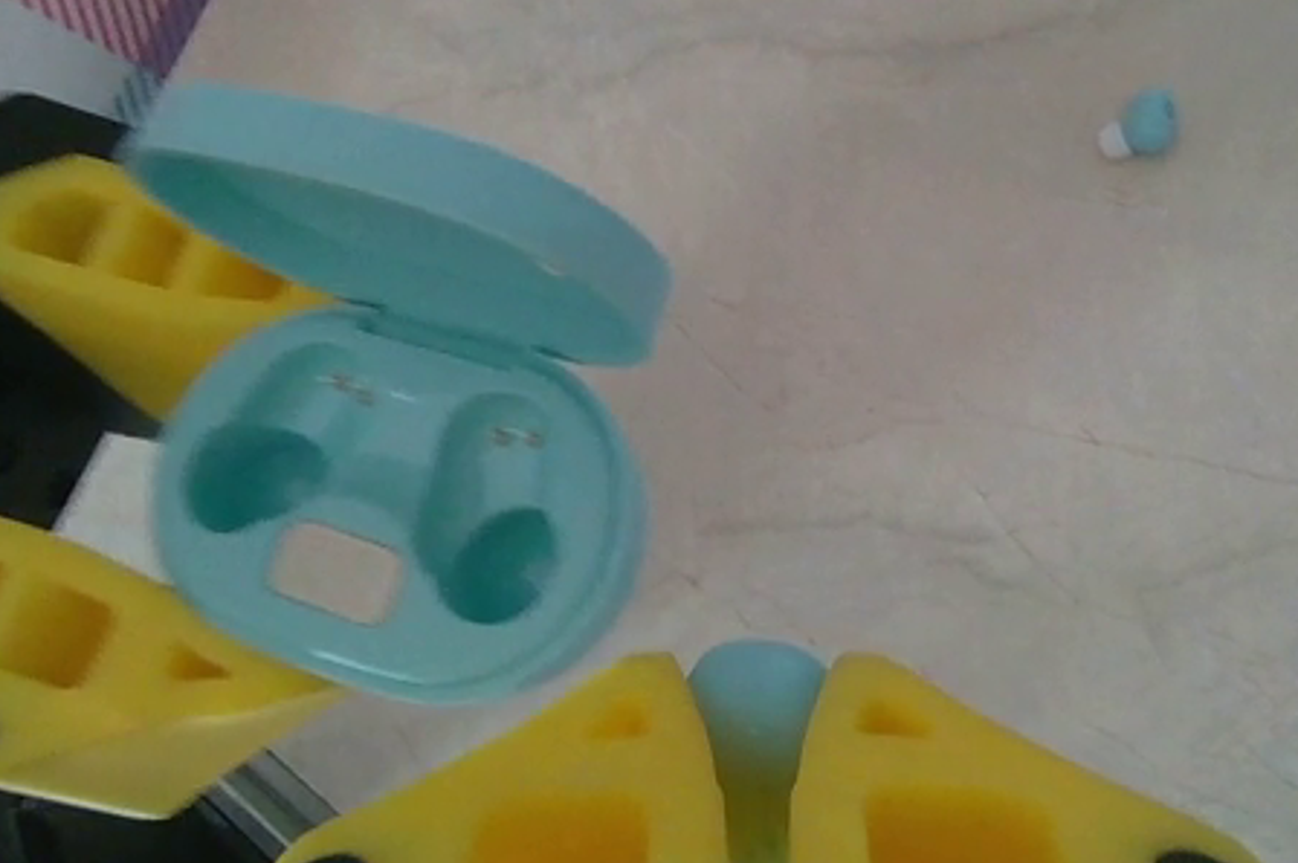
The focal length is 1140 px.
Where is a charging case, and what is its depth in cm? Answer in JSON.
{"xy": [407, 502], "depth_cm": 12.5}
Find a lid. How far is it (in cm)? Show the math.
Location: (534, 291)
Edges: (132, 139), (666, 297)
Apparent span = √((666 − 132)² + (297 − 139)²) = 557 px
True span ≈ 5.5 cm
Depth = focal length × true span / apparent span = 1140 × 5.5 / 557 = 11.3 cm
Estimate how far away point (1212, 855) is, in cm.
6.2
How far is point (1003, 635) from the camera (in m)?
0.36
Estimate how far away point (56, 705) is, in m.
0.12
